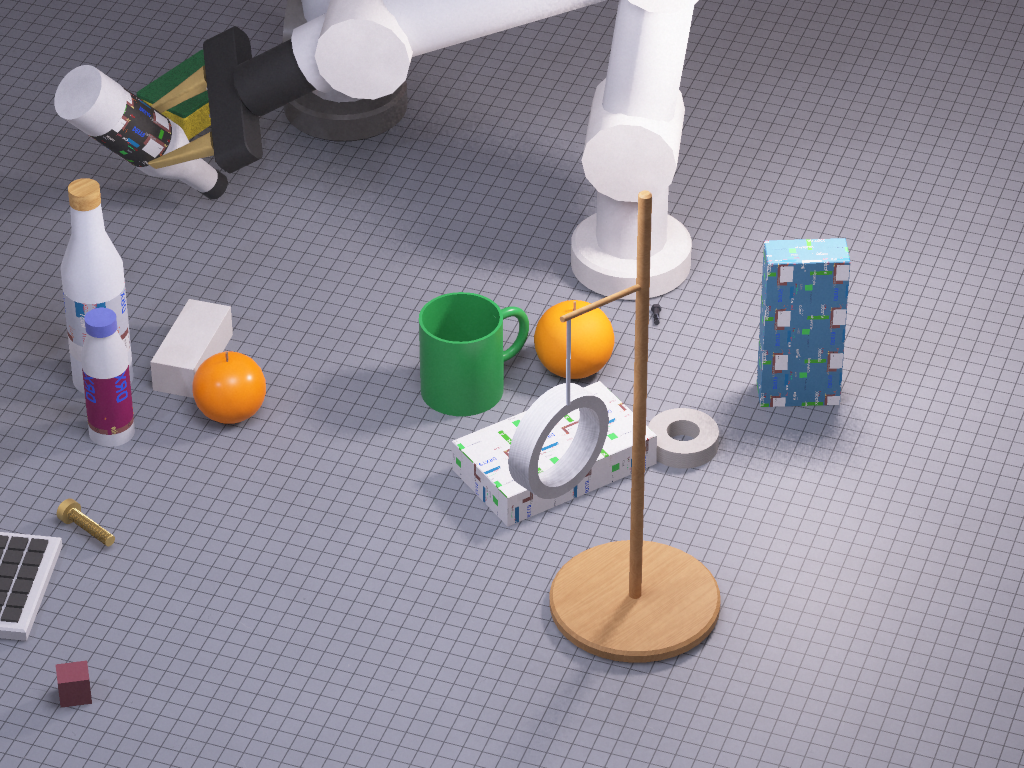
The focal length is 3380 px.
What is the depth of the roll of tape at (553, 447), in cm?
285.6
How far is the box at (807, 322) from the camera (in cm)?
326.1
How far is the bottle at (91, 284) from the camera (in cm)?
321.4
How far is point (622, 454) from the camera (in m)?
3.207
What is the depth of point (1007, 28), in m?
3.836
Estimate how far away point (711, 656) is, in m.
3.035
